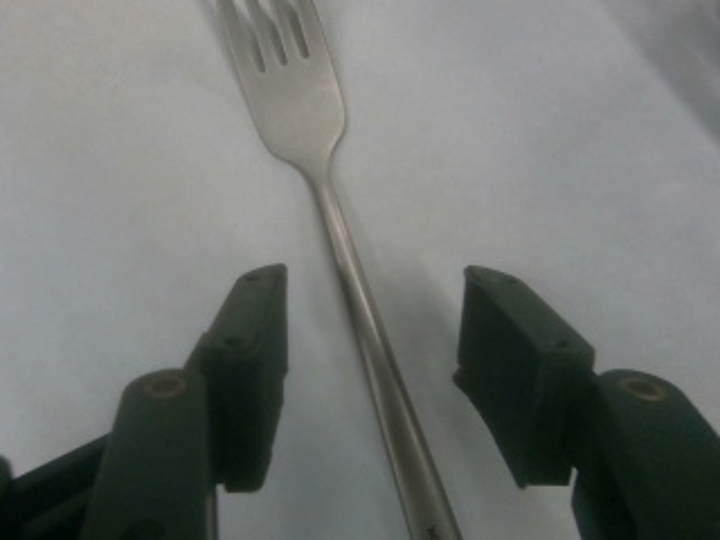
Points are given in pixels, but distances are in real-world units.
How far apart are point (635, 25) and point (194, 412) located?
0.14 m

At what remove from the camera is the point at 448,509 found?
0.13m

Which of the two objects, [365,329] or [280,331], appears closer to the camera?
[280,331]

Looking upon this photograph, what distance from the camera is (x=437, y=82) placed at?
128 millimetres

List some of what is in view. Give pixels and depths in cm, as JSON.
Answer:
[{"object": "fork", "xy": [307, 102], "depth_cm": 12.7}]

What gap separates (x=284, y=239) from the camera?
0.13m

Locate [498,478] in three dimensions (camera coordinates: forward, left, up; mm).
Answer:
(127, -35, -53)

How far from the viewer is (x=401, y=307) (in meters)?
0.13

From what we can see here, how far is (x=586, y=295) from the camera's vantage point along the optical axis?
127mm

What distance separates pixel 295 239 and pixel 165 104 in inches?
1.99

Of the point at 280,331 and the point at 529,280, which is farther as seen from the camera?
the point at 529,280

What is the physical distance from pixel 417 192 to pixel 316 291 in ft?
0.12

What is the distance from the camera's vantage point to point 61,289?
0.416 feet

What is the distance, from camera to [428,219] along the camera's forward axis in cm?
12.7

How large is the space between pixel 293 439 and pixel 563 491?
7.0cm

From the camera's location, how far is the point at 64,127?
127 mm

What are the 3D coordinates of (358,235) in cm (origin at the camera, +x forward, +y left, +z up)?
(12.7, 0.1, 0.9)
